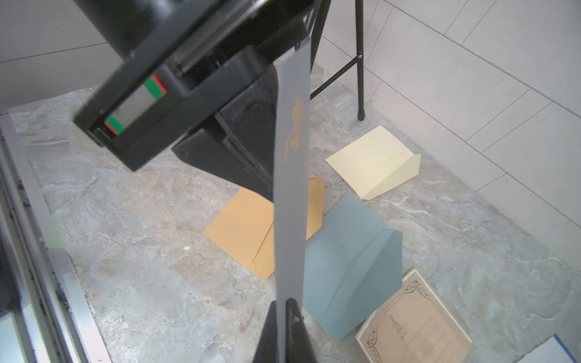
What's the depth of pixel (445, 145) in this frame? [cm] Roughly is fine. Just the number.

49

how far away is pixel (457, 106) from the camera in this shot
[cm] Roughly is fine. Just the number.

44

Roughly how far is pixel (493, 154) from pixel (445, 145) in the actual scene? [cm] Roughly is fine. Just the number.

9

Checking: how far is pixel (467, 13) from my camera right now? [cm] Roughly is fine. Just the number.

38

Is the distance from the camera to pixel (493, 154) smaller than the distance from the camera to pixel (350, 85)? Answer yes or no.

Yes.

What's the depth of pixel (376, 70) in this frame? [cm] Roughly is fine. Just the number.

53

